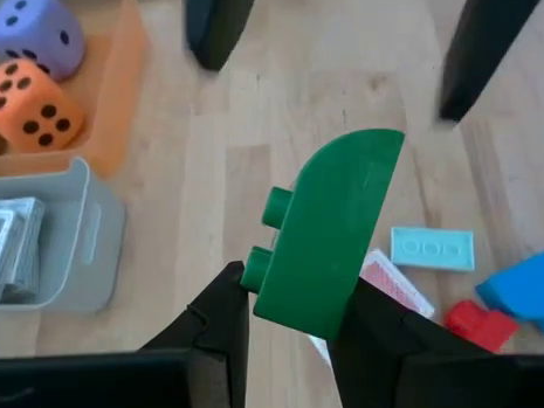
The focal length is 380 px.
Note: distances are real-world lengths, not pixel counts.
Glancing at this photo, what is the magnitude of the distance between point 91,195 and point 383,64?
0.331 meters

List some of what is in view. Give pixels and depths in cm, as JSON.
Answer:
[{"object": "green block", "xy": [323, 233], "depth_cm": 8.1}]

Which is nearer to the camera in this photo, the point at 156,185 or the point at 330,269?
the point at 330,269

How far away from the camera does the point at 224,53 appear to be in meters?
0.077

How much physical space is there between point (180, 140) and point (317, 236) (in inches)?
14.55

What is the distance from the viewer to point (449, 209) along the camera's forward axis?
0.345 m

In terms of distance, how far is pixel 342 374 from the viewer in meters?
0.086

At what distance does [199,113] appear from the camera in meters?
0.436

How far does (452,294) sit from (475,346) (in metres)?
0.281

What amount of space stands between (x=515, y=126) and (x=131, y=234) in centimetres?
38.9

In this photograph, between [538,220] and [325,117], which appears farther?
[325,117]

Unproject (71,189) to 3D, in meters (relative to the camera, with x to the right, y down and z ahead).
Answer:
(-0.210, -0.015, 0.385)

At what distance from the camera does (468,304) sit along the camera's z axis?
288 millimetres

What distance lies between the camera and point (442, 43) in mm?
421

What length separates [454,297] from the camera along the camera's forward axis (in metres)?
0.314

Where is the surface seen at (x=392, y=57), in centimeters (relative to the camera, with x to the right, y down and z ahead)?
(13.2, -16.1, 42.5)

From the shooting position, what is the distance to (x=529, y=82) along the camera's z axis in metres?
0.385

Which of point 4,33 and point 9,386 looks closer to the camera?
point 9,386
